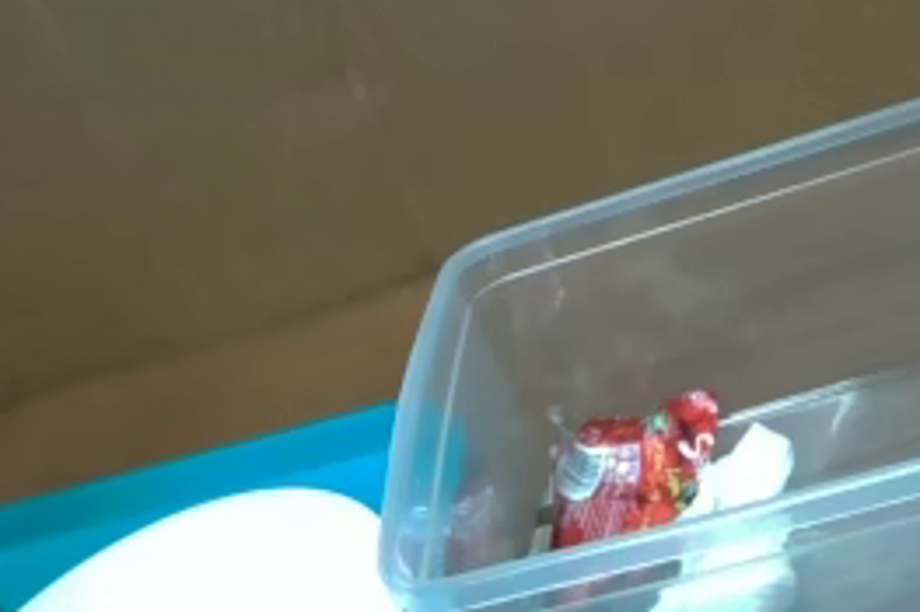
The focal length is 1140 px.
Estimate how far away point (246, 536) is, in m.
0.46
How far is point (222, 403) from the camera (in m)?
0.60
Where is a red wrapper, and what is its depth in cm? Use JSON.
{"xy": [627, 463], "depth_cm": 39.4}
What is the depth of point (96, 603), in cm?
45.0
